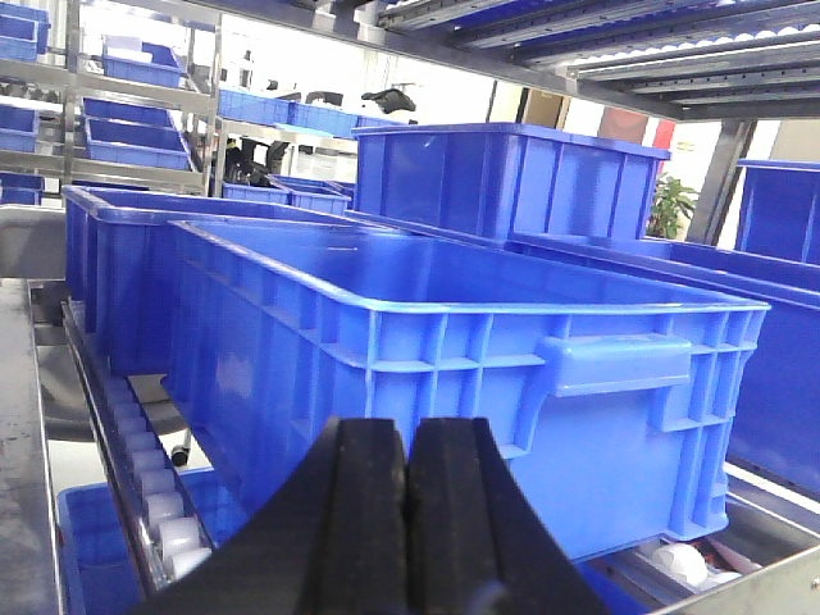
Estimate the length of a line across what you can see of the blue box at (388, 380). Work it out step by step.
Actual size ≈ 44.5 cm
Edges: (172, 349), (729, 431)
Size in pixels = sqrt((729 - 172)^2 + (431 - 349)^2) = 563 px
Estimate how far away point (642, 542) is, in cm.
41.8
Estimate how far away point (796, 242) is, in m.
0.939
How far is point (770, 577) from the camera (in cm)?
37.0
